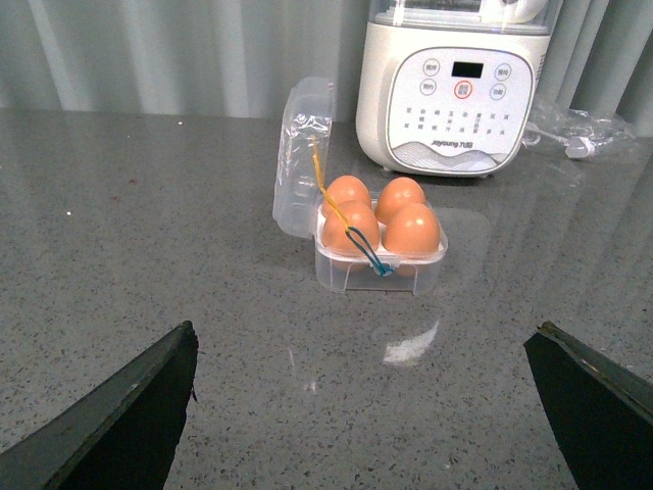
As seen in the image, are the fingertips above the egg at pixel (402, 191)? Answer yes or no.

No.

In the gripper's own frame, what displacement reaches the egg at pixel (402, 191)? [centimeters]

Go 5.4 cm right, 5.5 cm down and 23.5 cm forward.

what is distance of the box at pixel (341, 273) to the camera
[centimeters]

Estimated at 30.1 cm.

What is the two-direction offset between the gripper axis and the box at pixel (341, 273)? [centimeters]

The sideways and vertical offset from the gripper's axis to the box at pixel (341, 273) is 0.3 cm right and 9.5 cm down.

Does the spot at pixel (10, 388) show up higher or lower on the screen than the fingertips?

The spot at pixel (10, 388) is lower in the camera image.

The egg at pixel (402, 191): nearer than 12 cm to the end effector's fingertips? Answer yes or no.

no

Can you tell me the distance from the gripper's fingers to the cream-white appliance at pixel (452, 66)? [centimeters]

It measures 39.5 cm.

